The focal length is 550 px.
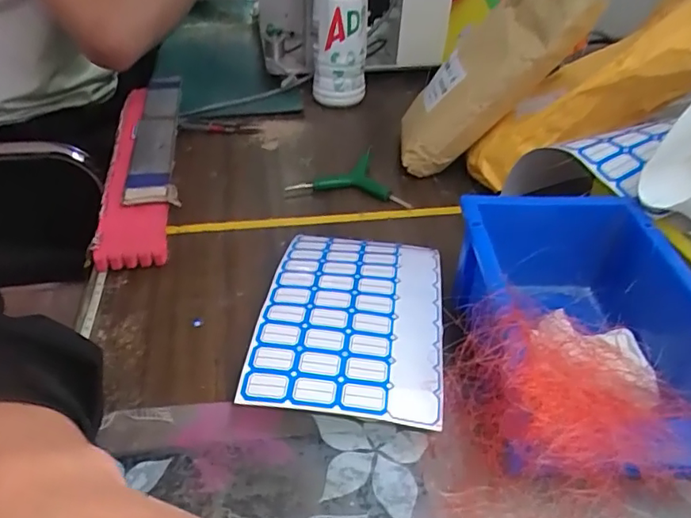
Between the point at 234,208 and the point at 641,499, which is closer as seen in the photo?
the point at 641,499

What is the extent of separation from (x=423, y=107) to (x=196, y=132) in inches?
10.15

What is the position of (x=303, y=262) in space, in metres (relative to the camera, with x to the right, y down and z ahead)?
(-0.032, 0.003, 0.426)

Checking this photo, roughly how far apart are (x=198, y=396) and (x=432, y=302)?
170mm

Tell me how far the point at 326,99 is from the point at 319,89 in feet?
0.049

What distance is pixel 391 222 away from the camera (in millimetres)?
514

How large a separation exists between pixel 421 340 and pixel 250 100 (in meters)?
0.478

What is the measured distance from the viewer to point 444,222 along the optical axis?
51.9cm

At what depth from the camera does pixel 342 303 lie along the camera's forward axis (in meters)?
0.385

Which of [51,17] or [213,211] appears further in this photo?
[51,17]

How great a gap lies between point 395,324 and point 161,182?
273mm

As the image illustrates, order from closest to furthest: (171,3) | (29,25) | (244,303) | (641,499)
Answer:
1. (641,499)
2. (244,303)
3. (29,25)
4. (171,3)

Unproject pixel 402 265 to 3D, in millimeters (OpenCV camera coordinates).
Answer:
(44, 5, 426)

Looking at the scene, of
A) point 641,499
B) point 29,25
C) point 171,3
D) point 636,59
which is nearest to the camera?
point 641,499

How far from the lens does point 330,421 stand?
0.334 m

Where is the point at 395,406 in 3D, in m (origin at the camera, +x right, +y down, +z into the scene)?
(0.028, 0.085, 0.318)

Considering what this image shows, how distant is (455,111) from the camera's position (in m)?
0.533

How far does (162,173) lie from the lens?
514mm

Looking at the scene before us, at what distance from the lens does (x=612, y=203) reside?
39.1cm

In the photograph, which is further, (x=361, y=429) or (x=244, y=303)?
(x=244, y=303)

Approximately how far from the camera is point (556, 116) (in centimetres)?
50.2

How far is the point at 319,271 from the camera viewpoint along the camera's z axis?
416 millimetres

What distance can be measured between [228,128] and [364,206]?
227 mm
